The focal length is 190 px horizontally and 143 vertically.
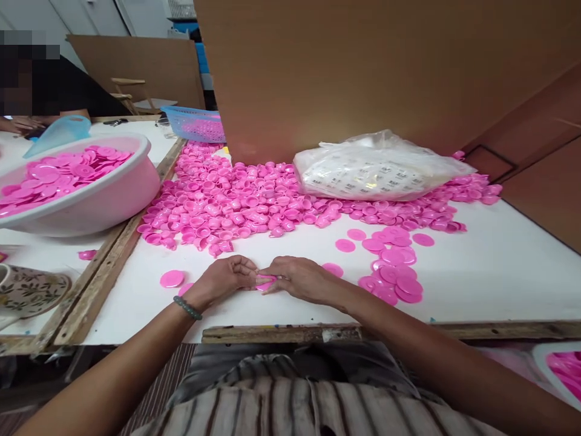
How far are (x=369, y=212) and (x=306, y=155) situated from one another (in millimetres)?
230

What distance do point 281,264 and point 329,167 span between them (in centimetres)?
27.5

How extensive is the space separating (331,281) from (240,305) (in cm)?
16.1

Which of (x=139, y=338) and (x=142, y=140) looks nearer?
(x=139, y=338)

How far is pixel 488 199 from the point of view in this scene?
585mm

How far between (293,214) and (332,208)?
104 millimetres

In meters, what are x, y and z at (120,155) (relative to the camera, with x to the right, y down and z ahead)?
(-0.455, -0.224, 0.441)

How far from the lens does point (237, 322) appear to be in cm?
29.1

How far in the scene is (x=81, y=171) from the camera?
373mm

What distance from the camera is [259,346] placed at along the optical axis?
1.084ft

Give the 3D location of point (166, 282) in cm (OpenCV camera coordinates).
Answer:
(-21.4, 14.9, 29.7)

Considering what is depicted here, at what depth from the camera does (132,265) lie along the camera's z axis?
1.043 ft

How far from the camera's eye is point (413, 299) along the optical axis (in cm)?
35.8

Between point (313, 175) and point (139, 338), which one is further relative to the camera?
point (313, 175)

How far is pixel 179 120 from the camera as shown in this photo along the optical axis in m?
0.58

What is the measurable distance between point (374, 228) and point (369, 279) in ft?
0.53

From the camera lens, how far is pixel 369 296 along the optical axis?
10.19 inches

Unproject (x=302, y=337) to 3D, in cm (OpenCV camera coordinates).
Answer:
(1.5, 21.8, 26.7)

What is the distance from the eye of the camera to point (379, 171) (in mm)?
409

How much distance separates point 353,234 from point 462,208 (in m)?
0.29
